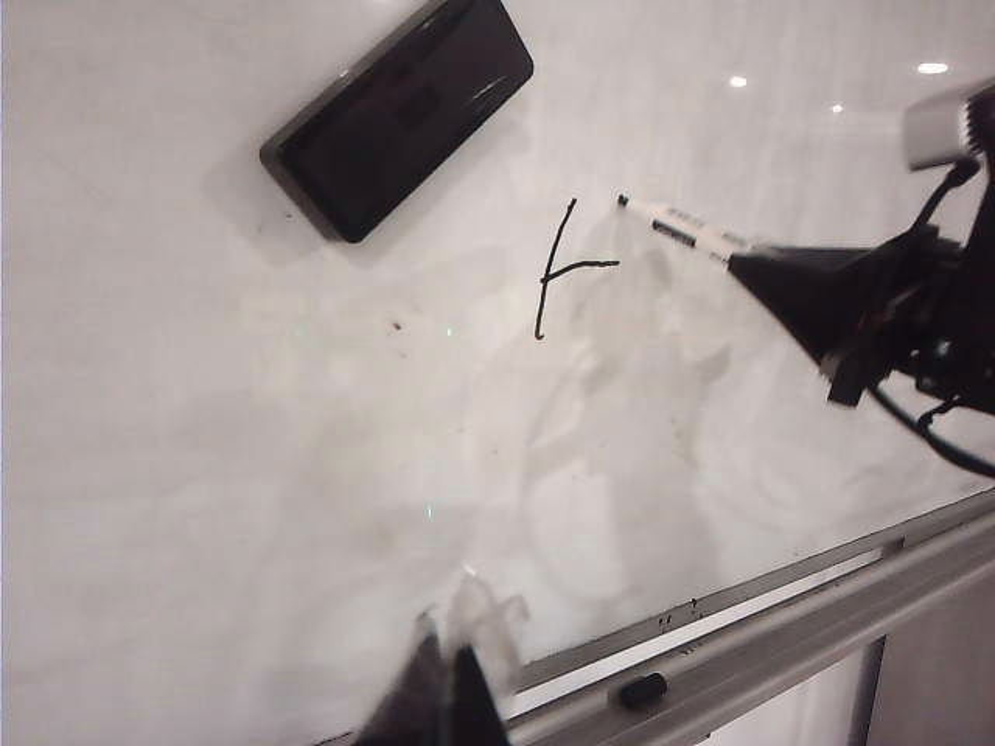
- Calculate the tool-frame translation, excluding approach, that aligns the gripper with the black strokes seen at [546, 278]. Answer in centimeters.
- Right by 2.6 centimeters, down by 6.4 centimeters
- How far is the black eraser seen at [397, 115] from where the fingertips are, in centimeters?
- Approximately 25.0 centimeters
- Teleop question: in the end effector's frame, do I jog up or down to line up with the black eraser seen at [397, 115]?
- Up
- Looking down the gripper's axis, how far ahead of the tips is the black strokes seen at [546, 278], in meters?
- Approximately 0.306 meters
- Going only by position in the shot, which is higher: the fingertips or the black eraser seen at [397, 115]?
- The black eraser seen at [397, 115]
